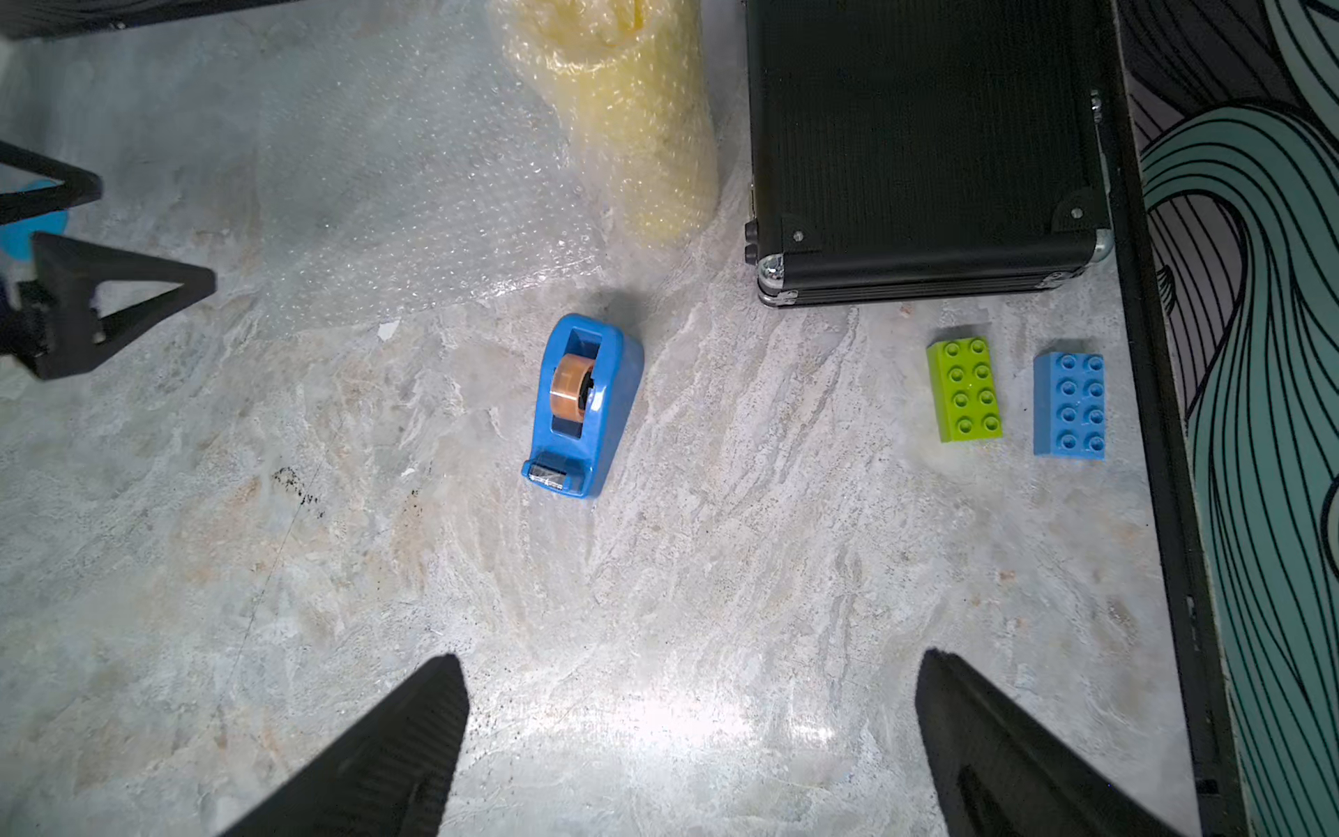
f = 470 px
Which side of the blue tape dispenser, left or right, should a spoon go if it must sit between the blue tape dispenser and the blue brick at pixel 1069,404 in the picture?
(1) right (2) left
(1) right
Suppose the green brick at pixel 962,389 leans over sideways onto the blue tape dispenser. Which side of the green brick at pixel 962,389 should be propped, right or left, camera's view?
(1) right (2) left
(2) left
